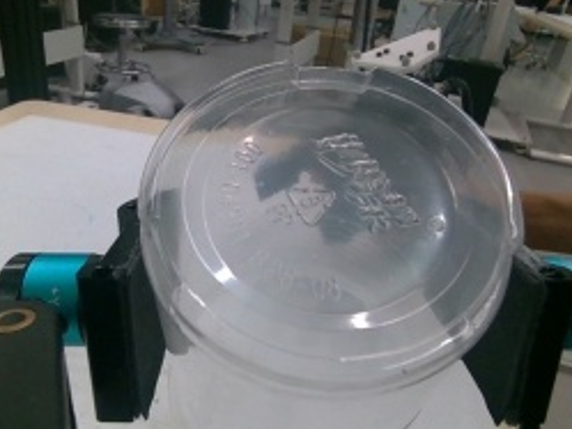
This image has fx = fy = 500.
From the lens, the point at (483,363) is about 94 millimeters away.
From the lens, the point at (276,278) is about 80 millimeters away.
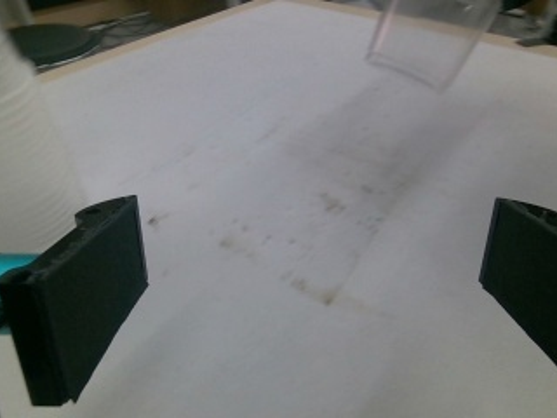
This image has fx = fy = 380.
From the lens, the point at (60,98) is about 360 millimeters away.
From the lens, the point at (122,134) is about 314 millimeters away.
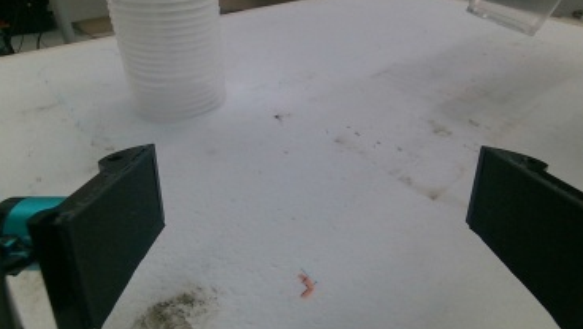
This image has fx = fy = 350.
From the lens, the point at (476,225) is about 98 millimeters away.
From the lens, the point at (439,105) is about 279 millimeters away.
